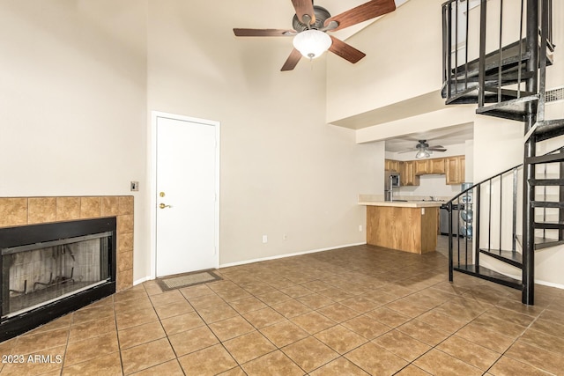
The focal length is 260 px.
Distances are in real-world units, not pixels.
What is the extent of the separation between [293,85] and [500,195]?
11.4ft

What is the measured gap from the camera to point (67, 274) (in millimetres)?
2568

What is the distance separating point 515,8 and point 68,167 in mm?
5201

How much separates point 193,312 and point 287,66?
299 centimetres

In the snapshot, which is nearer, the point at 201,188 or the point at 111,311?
the point at 111,311

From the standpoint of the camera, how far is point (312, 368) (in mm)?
1640

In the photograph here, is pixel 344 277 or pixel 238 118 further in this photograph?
pixel 238 118

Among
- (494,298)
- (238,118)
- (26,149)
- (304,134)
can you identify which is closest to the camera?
(26,149)

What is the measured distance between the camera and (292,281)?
3285mm

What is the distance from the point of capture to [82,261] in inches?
106

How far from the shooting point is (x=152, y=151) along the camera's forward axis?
330 centimetres

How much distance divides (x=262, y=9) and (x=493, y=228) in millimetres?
4609

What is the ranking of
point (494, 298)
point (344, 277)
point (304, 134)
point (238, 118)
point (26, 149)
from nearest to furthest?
point (26, 149)
point (494, 298)
point (344, 277)
point (238, 118)
point (304, 134)

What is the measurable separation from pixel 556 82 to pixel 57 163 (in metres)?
5.23

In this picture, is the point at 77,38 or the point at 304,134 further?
the point at 304,134

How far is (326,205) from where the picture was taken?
16.7ft

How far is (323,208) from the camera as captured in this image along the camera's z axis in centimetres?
506

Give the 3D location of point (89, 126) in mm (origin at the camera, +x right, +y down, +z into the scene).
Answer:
(-1937, -621, 2654)

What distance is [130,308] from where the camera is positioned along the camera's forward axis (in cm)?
251

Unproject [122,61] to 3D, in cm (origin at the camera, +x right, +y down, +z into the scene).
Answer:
(-179, -143, 297)

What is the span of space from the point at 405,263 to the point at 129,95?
14.5 ft

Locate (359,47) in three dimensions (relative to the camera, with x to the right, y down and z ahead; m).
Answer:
(1.36, -2.45, 4.59)

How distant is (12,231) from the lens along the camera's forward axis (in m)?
2.05
